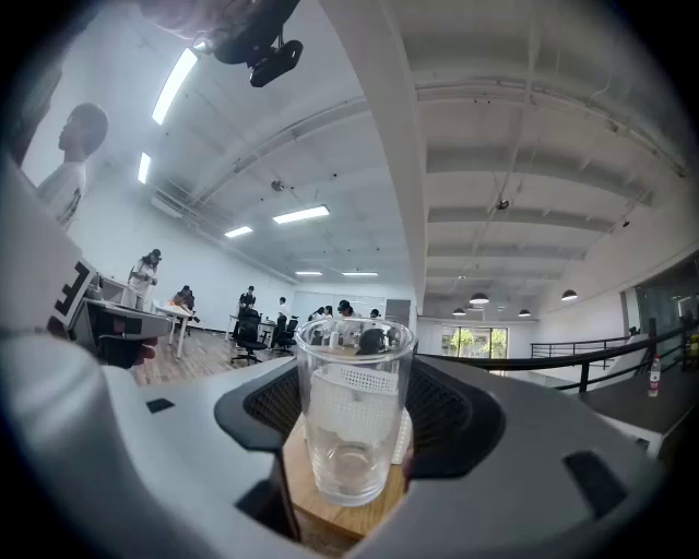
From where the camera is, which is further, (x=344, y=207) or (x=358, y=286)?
(x=358, y=286)

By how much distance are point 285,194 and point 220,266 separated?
11.236 ft

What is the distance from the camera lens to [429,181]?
2601 millimetres

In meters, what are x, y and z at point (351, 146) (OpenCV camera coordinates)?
(-0.044, -2.025, 2.187)

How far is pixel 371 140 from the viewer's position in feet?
6.694

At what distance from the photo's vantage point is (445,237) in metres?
4.046

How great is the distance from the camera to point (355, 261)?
20.817ft

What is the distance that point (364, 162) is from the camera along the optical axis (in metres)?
2.440

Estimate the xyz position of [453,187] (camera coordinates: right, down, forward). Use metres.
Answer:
(1.846, -1.666, 2.579)

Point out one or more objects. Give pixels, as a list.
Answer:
- clear cup (353, 404)

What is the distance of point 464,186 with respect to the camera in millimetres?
2484

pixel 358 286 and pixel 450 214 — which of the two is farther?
pixel 358 286

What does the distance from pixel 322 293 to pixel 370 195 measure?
4256 mm

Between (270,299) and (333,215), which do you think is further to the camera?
(270,299)

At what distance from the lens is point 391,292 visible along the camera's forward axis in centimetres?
595.2

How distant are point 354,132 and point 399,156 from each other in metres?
1.736

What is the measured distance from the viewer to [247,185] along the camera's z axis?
3095 millimetres

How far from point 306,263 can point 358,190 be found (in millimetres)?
4528
